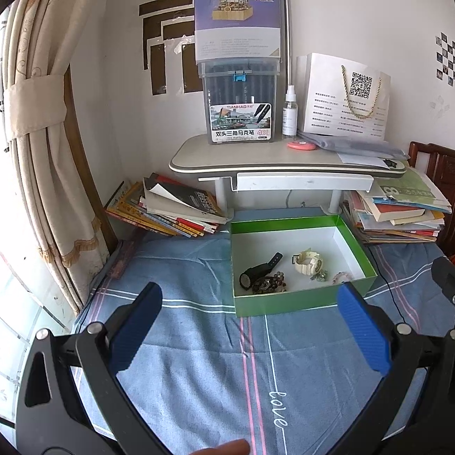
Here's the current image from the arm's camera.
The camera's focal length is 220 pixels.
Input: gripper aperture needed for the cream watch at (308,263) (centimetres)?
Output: 6.1 centimetres
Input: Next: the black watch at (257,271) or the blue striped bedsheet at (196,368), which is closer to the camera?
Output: The blue striped bedsheet
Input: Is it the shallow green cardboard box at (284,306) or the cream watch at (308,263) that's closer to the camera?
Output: The shallow green cardboard box
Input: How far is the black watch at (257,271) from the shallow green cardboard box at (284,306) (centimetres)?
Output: 9.4 centimetres
